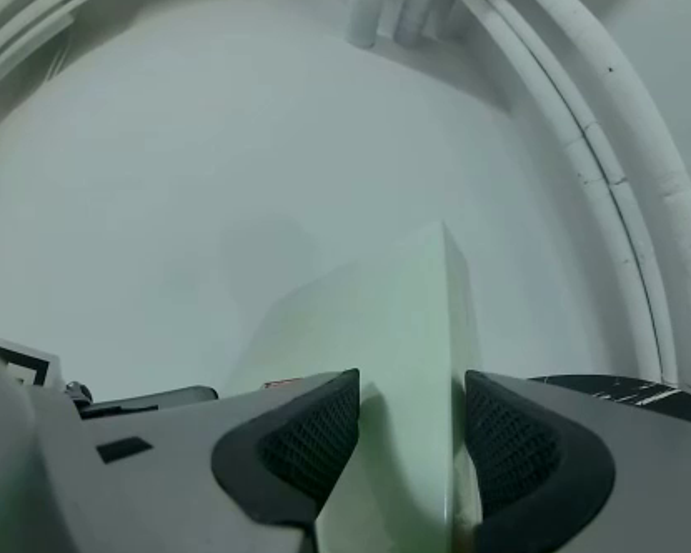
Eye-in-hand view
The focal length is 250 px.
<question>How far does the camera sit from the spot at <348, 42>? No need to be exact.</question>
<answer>74 cm</answer>
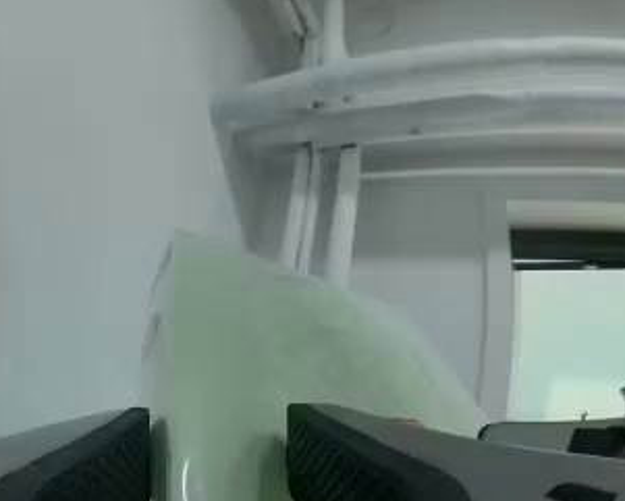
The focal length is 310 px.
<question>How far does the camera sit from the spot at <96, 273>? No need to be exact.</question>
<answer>70 cm</answer>
